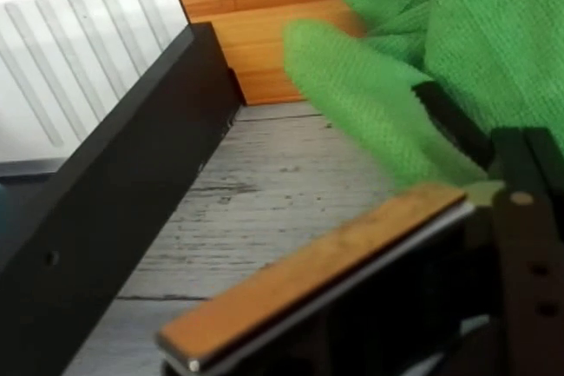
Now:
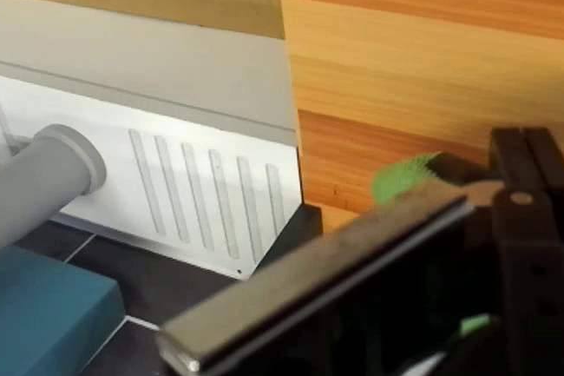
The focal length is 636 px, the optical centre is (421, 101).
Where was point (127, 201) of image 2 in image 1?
[5, 112]
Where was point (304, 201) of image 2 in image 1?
[190, 20]
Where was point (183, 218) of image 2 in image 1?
[71, 105]
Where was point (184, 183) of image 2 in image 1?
[56, 57]
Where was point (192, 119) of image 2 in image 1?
out of view
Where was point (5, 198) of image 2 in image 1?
out of view
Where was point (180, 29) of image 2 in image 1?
out of view
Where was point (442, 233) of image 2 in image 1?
on the gripper
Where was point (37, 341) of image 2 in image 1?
out of view
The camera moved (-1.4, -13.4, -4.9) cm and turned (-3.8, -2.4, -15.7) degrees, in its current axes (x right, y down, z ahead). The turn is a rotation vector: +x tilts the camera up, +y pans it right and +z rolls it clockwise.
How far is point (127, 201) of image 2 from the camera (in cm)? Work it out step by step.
In image 1: (5, 112)
Lens distortion: small
Corrected for the turn = (5, 112) rotated by (3.8, 2.4, 15.7) degrees = (57, -37)
Shift in y = -37 - 201 = -238 px
Pixels from centre = -37 - 101 = -138 px
Depth = (focal length * move down - pixels from centre * move ahead) / shift = (636 * (-13.4) - (-138) * (-4.9)) / (-238) = (-8522.4 - 676.2) / (-238) = -9198.6 / (-238) = 38.6 cm
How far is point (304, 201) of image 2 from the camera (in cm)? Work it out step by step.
In image 1: (190, 20)
Lens distortion: small
Corrected for the turn = (190, 20) rotated by (3.8, 2.4, 15.7) degrees = (253, -78)
Shift in y = -78 - 201 = -279 px
Pixels from centre = -78 - 101 = -179 px
Depth = (focal length * move down - pixels from centre * move ahead) / shift = (636 * (-13.4) - (-179) * (-4.9)) / (-279) = (-8522.4 - 877.1) / (-279) = -9399.5 / (-279) = 33.7 cm
